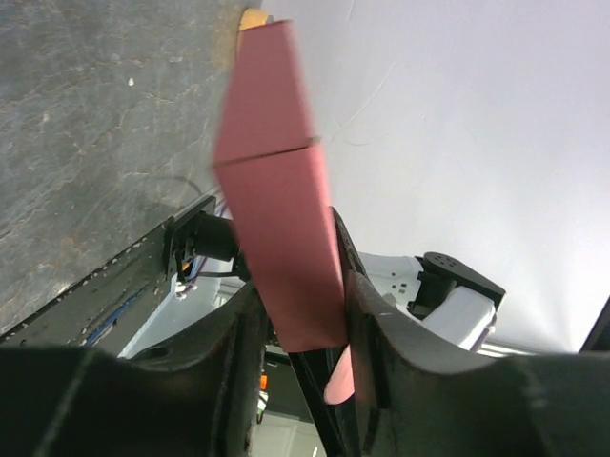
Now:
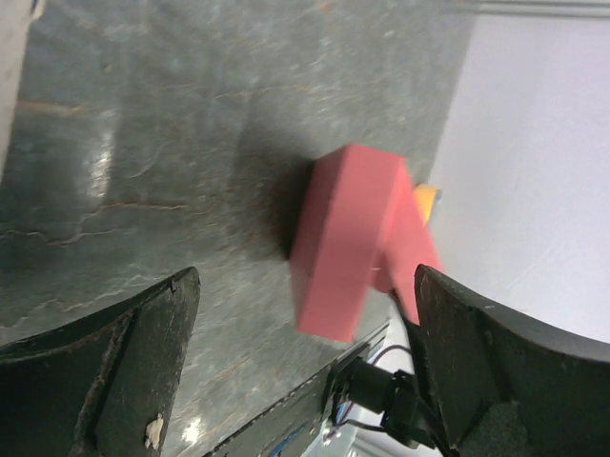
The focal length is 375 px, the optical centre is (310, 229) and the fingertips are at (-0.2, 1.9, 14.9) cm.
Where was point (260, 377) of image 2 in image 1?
[46, 251]
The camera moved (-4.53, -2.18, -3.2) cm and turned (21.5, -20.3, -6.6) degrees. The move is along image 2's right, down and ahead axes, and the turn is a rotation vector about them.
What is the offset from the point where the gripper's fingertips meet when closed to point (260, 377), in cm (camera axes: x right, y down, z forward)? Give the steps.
Same point in image 1: (46, 251)
Lens distortion: small
Without the rotation = (46, 251) rotated by (-21.5, 20.3, 6.6) degrees = (191, 365)
Parallax in x = 191 - 260 = -69 px
Pixels from centre = 191 - 310 = -119 px
Depth = (focal length * move right - pixels from centre * move ahead) / parallax = (375 * (-4.53) - (-119) * (-3.2)) / (-69) = (-1698.75 - 380.8) / (-69) = -2079.55 / (-69) = 30.1 cm
Right of the camera = (x - centre x) * depth / focal length = (260 - 310) * 30.1 / 375 = -4.0 cm
Down from the camera = (y - centre y) * depth / focal length = (377 - 229) * 30.1 / 375 = 11.9 cm
From the fingertips = (right, down, depth) - fingertips = (-4.0, 11.9, 30.1) - (-0.2, 1.9, 14.9) = (-3.8, 10.0, 15.2) cm
Is that point where the fingertips would close? no
